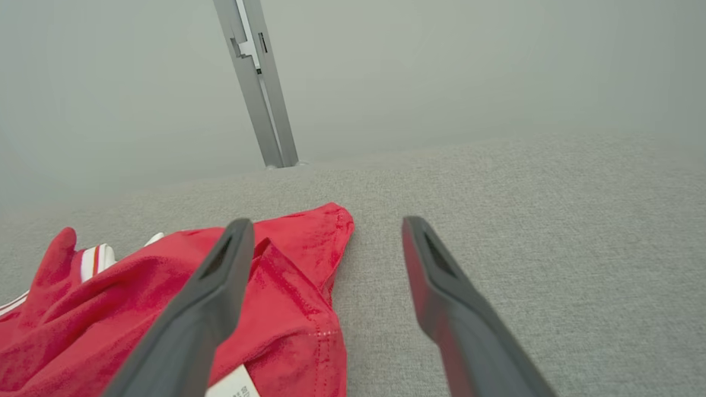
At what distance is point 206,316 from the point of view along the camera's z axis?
0.076m

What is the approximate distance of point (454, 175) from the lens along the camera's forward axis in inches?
15.48

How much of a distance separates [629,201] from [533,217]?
79 mm

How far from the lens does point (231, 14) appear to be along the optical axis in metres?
0.649

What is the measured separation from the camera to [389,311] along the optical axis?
0.251 metres

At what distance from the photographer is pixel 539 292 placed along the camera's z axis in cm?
25.2

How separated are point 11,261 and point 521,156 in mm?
562

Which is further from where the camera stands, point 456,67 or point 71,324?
point 456,67

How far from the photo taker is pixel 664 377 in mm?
200

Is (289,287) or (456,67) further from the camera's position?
(456,67)

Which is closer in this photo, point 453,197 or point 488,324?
point 488,324

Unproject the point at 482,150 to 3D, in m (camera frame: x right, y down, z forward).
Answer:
(0.144, -0.053, 0.435)

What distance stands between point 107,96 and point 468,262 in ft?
2.585

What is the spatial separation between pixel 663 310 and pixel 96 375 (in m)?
0.319

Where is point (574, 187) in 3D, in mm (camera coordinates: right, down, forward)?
(193, -10, 348)

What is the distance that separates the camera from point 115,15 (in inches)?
25.59

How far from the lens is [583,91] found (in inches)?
27.66

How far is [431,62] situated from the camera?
682 millimetres

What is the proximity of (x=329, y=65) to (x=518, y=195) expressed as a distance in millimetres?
459

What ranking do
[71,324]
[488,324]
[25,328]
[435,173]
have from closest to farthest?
[488,324] < [71,324] < [25,328] < [435,173]

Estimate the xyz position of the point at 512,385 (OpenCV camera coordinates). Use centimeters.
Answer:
(2.7, 3.1, 6.5)

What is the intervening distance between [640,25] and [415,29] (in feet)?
1.188

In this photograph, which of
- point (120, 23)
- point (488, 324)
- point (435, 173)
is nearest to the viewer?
point (488, 324)
